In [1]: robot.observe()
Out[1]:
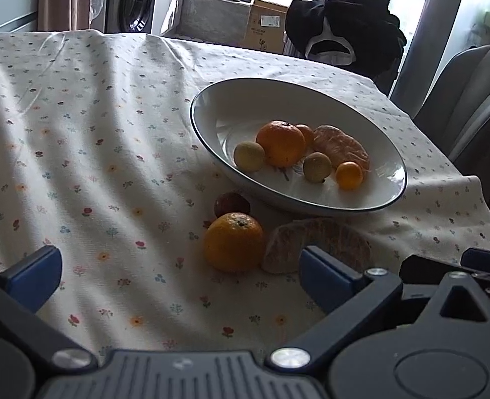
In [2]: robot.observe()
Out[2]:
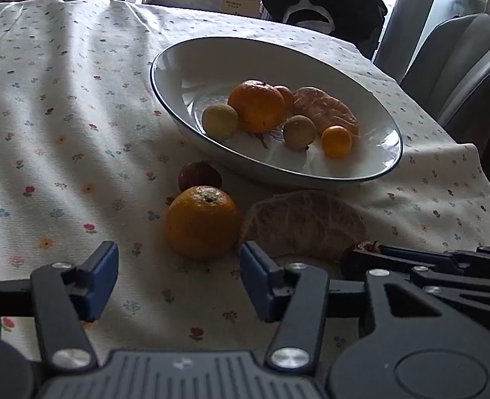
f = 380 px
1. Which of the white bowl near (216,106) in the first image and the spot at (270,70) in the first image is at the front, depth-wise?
The white bowl near (216,106) in the first image is the nearer one.
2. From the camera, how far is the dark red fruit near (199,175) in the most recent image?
216 mm from the camera.
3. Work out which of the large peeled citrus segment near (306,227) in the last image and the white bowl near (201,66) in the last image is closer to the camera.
The large peeled citrus segment, by the look of it.
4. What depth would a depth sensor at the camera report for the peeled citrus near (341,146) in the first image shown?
Close to 359 mm.
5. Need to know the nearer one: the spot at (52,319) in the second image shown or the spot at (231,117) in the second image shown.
the spot at (52,319) in the second image shown
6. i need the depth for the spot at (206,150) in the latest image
234 mm, roughly.
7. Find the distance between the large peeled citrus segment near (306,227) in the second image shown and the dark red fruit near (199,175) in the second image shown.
The distance is about 70 mm.
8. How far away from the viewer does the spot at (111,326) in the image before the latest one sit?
Around 189 mm.
